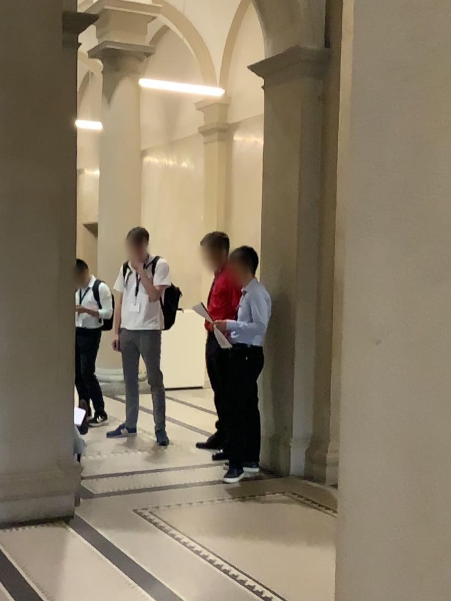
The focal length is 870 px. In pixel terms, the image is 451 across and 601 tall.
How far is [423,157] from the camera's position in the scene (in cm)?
139

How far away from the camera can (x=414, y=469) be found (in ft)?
4.62

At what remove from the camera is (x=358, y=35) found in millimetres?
1544

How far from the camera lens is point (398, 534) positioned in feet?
4.73

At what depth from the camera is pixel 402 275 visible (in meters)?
1.44

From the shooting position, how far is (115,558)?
4554mm

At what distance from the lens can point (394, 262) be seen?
4.81 feet
